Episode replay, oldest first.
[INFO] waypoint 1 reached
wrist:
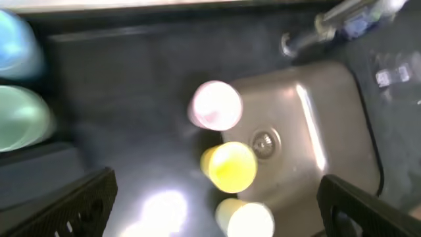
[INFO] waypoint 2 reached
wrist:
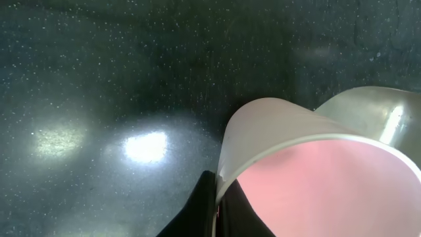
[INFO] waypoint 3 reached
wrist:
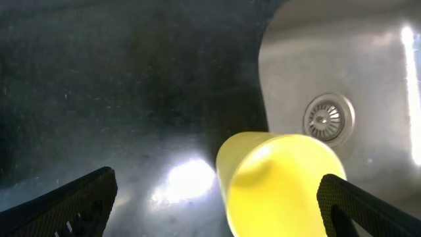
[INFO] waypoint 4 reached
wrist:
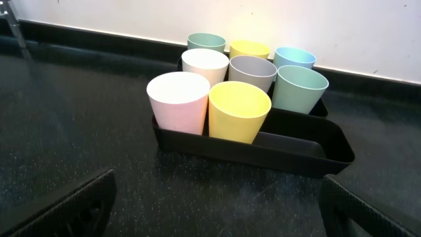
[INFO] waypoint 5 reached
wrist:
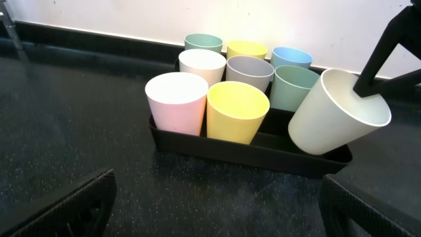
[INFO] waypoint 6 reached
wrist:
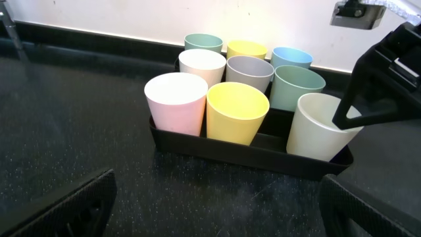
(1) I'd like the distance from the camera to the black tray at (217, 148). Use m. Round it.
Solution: 0.27 m
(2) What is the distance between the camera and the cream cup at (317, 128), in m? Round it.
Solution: 0.24 m
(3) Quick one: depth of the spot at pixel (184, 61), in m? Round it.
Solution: 0.34 m
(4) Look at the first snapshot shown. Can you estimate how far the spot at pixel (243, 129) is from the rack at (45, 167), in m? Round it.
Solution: 0.34 m
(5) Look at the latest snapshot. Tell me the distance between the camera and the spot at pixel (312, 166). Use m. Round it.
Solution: 0.26 m
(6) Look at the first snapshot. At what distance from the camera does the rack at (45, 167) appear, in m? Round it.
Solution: 0.32 m
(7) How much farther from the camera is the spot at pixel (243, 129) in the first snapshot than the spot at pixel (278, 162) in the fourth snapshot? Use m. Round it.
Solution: 0.17 m
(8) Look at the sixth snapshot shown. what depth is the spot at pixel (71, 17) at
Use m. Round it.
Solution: 0.50 m
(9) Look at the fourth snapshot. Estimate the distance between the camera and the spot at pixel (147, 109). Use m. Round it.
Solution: 0.36 m
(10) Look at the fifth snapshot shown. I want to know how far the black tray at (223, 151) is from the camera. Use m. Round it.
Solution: 0.27 m
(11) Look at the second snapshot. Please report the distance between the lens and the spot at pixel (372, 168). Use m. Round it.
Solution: 0.10 m
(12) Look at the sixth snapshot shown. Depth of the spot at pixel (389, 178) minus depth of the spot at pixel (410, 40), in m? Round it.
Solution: 0.13 m
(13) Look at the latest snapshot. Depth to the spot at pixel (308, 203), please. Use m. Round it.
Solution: 0.25 m
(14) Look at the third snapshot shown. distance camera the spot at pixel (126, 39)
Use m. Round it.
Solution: 0.18 m
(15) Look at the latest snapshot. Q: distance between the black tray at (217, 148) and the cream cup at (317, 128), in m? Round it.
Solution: 0.12 m
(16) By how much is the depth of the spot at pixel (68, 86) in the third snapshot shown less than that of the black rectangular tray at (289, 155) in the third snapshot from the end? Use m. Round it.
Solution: 0.08 m
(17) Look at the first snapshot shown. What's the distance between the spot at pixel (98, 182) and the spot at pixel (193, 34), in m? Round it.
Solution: 0.39 m
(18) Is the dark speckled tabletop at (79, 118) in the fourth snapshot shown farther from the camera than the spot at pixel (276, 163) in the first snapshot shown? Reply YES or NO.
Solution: NO
